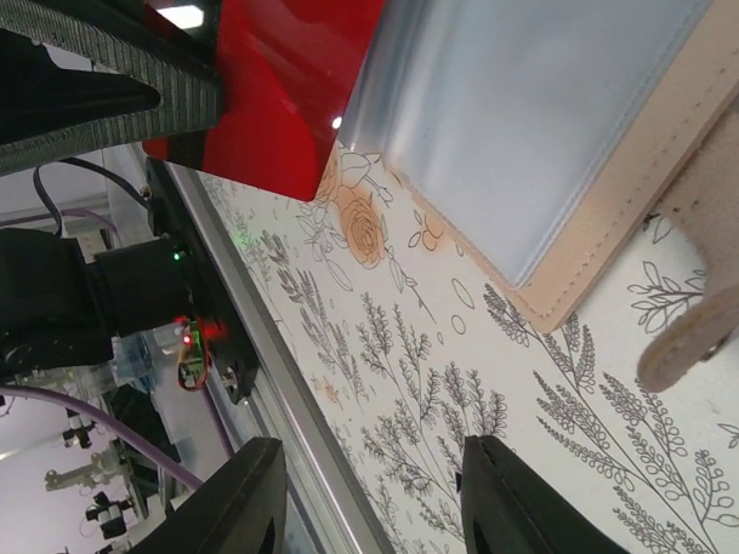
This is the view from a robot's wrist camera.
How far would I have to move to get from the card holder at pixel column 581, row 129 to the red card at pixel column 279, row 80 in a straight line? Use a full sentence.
The distance of the card holder at pixel column 581, row 129 from the red card at pixel column 279, row 80 is about 3.0 inches.
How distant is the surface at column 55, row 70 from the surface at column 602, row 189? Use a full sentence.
Between the surface at column 602, row 189 and the surface at column 55, row 70, the distance is 6.0 inches.
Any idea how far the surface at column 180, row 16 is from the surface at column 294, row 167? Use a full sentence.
Between the surface at column 180, row 16 and the surface at column 294, row 167, the distance is 1.9 inches.
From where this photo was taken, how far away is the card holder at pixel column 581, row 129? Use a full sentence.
From where the picture was taken, the card holder at pixel column 581, row 129 is about 4.3 inches away.
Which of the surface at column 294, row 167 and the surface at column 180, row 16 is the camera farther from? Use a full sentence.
Of the surface at column 294, row 167 and the surface at column 180, row 16, the camera is farther from the surface at column 294, row 167.
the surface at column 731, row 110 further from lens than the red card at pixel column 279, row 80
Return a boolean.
false
